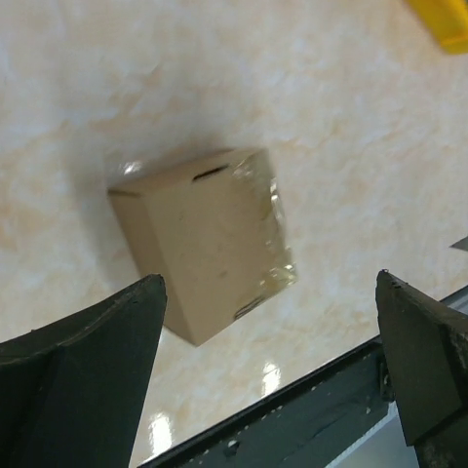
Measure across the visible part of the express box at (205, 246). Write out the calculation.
Real span ≈ 11.5 cm
Edge pixels: (138, 269), (284, 221)
Span in pixels = √((284 − 138)² + (269 − 221)²) = 154 px
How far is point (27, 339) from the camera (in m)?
0.085
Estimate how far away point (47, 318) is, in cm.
25.2
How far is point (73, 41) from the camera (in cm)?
24.2
